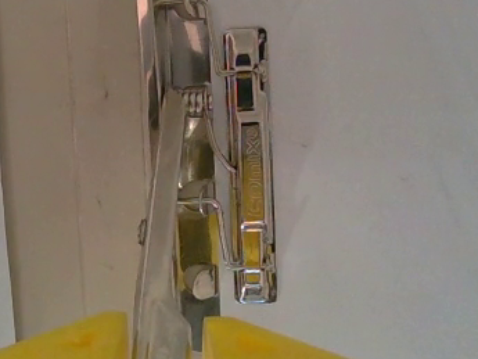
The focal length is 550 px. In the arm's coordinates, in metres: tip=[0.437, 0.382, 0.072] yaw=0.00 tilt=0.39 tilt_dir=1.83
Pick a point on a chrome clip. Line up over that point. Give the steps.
Chrome clip: at (247, 169)
Spot straight below the gripper: (166, 341)
Offset right in the image ≈ 0.015 m
Offset up in the image ≈ 0.024 m
Image right, in the arm's axes = (cos(yaw), sin(yaw)) = (cos(0.00), sin(0.00)) = (1.000, 0.000)
Image up, in the arm's axes = (-sin(yaw), cos(yaw)) = (0.000, 1.000)
Move = offset right × image right + offset up × image up = 0.015 × (1.000, 0.000) + 0.024 × (0.000, 1.000) = (0.015, 0.024) m
Target = tip + move = (0.437, 0.382) + (0.015, 0.024) = (0.452, 0.406) m
Length of the move = √(0.015² + 0.024²) = 0.028 m
Already lined up (within 0.02 m)? 0.028 ≥ 0.02, so no
